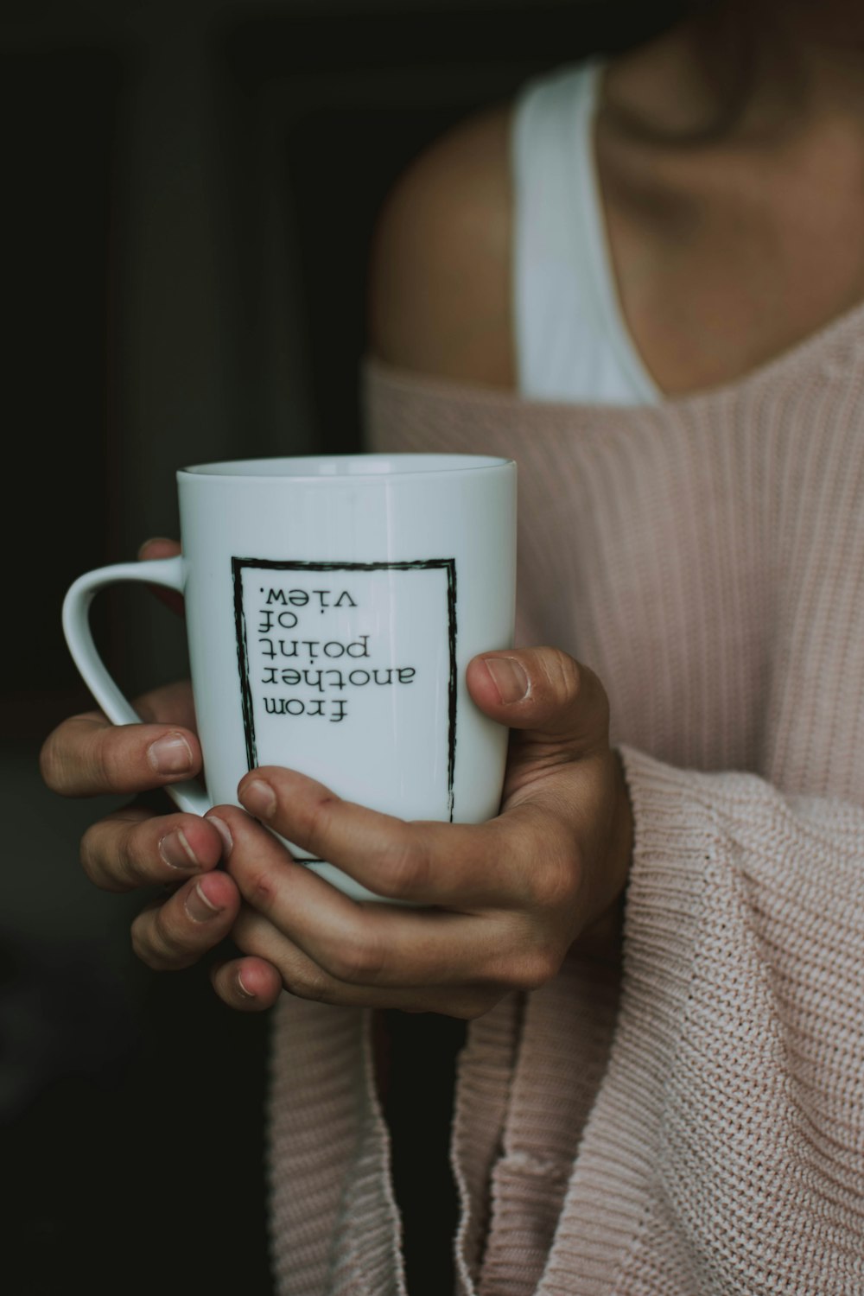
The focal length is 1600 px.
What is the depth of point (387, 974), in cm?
40.6
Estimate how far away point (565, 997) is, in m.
0.55
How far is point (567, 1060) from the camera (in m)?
0.54
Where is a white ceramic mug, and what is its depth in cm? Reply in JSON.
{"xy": [336, 626], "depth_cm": 39.5}
